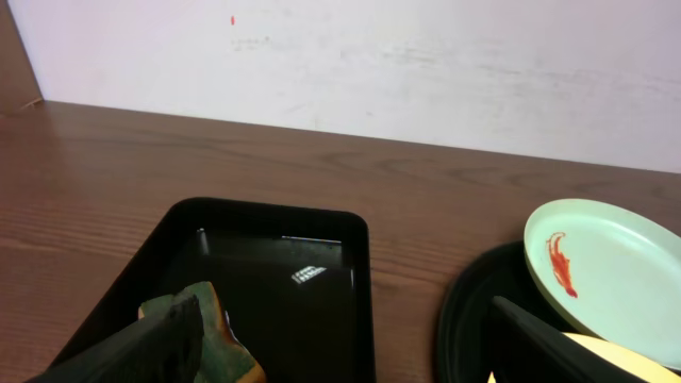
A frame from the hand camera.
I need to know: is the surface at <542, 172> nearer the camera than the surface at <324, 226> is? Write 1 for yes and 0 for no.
0
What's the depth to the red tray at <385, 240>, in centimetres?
no red tray visible
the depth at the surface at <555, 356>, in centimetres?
6.5
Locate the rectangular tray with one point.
<266, 265>
